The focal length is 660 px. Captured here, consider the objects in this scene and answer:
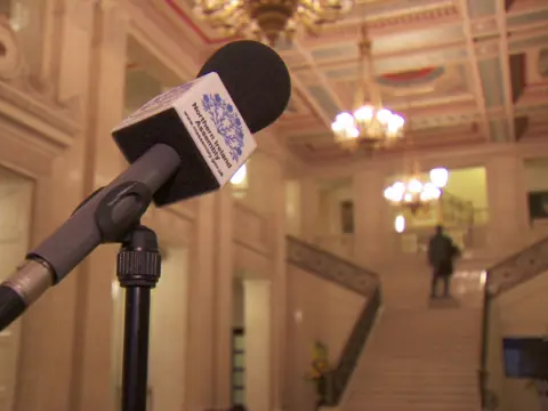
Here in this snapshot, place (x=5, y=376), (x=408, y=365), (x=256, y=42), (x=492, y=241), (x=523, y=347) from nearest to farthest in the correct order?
(x=256, y=42) < (x=5, y=376) < (x=523, y=347) < (x=408, y=365) < (x=492, y=241)

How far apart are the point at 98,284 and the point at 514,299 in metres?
9.94

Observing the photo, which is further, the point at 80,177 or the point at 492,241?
the point at 492,241

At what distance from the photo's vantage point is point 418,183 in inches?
567

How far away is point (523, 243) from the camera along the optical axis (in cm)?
1654

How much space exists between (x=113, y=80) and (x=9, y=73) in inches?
80.1

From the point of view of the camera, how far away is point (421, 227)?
61.3 ft

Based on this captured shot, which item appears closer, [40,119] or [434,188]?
[40,119]

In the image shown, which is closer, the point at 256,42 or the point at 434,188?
the point at 256,42

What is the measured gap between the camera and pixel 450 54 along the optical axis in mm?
12087

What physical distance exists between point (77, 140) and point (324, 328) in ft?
30.8

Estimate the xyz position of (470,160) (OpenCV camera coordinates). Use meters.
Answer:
(5.16, -1.18, 17.52)

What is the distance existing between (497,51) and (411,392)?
644cm

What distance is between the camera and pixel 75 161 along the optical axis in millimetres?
8161

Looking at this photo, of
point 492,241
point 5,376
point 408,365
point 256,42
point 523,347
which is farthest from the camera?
point 492,241

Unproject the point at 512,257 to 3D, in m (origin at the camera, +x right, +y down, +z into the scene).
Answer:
(5.23, 1.14, 14.71)

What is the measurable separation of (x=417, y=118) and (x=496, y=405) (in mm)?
6622

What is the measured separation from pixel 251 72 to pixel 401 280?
16029mm

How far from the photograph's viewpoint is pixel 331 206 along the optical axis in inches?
879

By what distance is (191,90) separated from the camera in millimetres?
1728

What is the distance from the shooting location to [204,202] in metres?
11.9

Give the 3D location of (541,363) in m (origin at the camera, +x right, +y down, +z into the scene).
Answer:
(3.95, 2.33, 9.89)

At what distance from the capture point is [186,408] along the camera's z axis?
10637 millimetres
